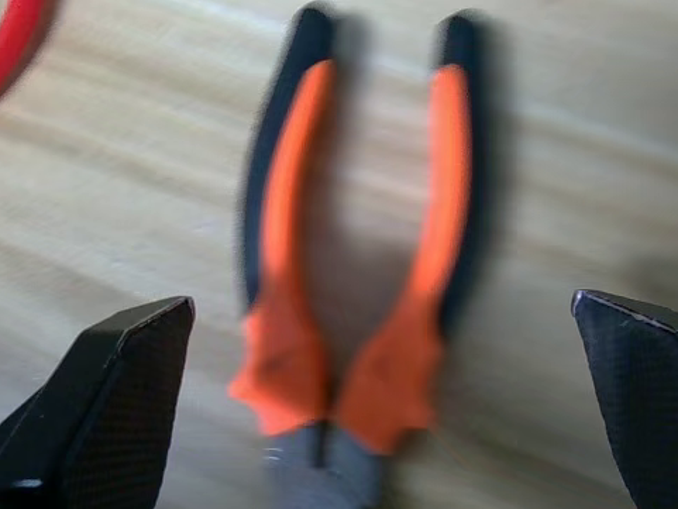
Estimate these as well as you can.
Find the distance between the pliers seen at column 396, row 360 and the camera.
A: 12.0 cm
B: 18.7 cm
C: 7.7 cm
D: 29.1 cm
=> A: 12.0 cm
Estimate how far from the lens pixel column 499, row 465 is.
A: 6.2 cm
B: 12.5 cm
=> B: 12.5 cm
From the camera's point of view, is pixel column 536, row 93 more than 6 cm away?
A: Yes
B: No
=> A: Yes
What distance is pixel column 663, row 312 from the camera at?
A: 5.9 cm
B: 4.1 cm
C: 12.2 cm
D: 8.4 cm
=> D: 8.4 cm
Pixel column 460, row 100 — depth?
A: 13.1 cm
B: 27.7 cm
=> A: 13.1 cm
how far away is the pliers seen at column 396, row 360 from pixel column 371, row 130
A: 5.9 cm
B: 3.3 cm
C: 10.7 cm
=> A: 5.9 cm
